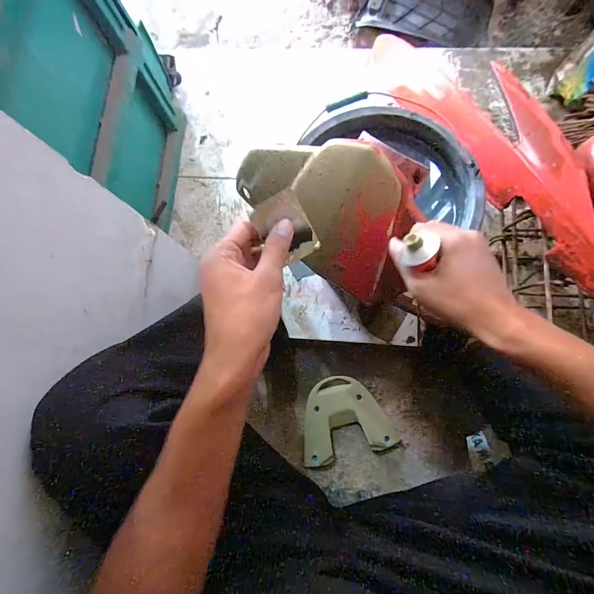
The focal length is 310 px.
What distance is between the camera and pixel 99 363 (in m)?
0.300

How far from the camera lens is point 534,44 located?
84.1 cm

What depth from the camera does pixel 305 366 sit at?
2.387 feet

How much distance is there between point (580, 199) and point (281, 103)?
73.1cm

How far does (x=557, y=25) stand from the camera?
80.3cm

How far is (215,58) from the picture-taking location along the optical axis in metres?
0.958

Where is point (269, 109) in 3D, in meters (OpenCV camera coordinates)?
(-0.076, -0.520, 0.862)

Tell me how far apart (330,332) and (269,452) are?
1.096ft

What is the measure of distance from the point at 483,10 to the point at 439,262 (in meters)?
1.022

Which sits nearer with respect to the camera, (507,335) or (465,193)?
(507,335)

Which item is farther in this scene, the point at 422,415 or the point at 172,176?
the point at 172,176

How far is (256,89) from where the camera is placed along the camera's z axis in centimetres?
88.2

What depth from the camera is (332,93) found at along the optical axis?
845 mm

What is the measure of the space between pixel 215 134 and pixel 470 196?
66.0 centimetres

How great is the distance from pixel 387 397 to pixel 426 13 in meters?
1.048

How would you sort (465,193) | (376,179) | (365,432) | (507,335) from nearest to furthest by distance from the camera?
(507,335) → (376,179) → (465,193) → (365,432)

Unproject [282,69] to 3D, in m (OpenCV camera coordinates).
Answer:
(-0.042, -0.661, 0.904)

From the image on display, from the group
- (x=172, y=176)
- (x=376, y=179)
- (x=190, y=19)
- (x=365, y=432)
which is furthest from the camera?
(x=190, y=19)

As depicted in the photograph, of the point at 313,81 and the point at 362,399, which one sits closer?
the point at 362,399

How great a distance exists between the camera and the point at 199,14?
1083 mm

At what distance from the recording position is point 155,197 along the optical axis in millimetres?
756

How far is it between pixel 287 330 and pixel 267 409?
0.184 m

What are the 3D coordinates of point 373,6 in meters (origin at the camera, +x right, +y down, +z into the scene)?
(0.214, -0.816, 0.873)
